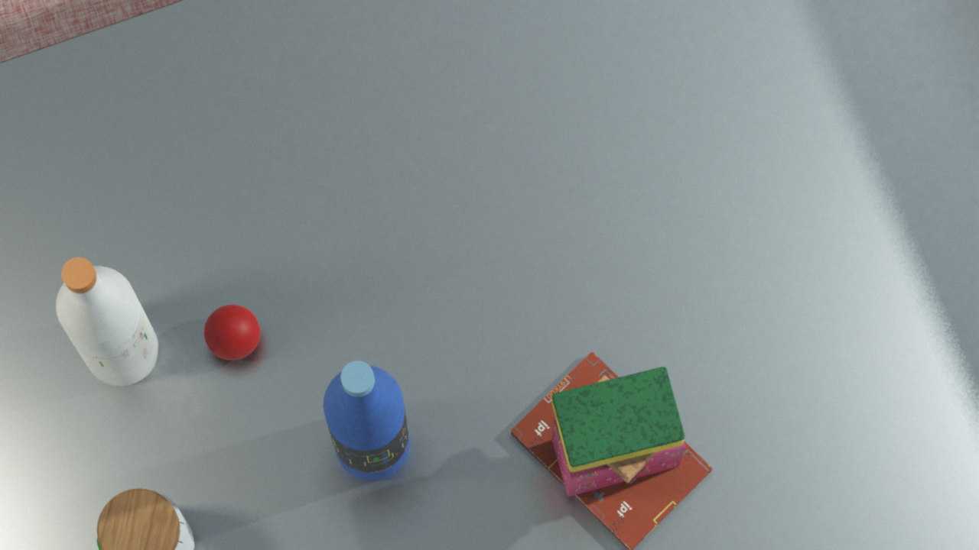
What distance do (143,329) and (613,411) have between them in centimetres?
46.9

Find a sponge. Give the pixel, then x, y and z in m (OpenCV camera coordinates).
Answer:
(618, 419), at (0.122, 0.138, 2.589)

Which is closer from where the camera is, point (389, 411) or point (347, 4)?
point (389, 411)

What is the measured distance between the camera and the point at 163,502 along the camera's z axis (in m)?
2.63

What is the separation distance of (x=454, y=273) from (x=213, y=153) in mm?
283

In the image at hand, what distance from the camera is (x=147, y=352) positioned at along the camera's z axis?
2.73 m

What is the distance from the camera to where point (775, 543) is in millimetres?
2730

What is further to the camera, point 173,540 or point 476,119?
point 476,119

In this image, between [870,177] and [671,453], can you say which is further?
[870,177]

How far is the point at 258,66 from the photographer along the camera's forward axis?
2.86 m

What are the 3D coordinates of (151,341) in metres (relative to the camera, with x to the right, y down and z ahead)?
(-0.338, 0.066, 2.728)

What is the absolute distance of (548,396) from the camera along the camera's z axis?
108.41 inches

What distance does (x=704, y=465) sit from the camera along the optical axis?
107.66 inches

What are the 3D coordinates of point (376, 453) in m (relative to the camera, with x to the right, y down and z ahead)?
(-0.108, 0.172, 2.622)

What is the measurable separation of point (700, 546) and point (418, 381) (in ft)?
1.08

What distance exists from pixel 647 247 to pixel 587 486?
27.1 cm

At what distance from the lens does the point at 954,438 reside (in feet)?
9.05

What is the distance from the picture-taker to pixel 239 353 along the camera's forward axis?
2.74 m
